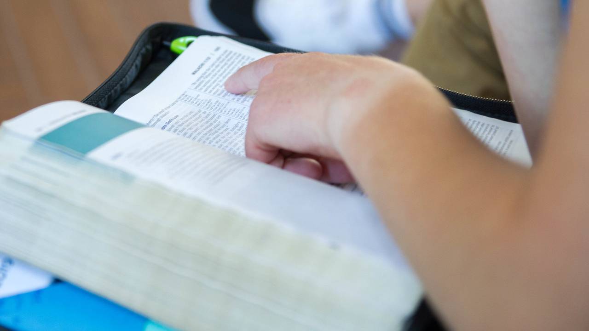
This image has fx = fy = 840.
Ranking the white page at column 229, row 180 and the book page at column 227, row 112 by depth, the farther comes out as the book page.
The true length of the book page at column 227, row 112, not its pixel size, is 22 centimetres.
